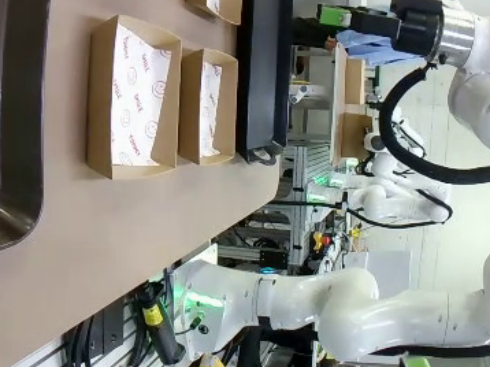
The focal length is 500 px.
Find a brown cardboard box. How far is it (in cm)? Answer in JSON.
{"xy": [195, 78], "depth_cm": 58.3}
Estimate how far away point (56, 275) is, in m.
0.386
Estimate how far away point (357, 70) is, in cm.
267.3
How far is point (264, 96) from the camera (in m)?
0.914
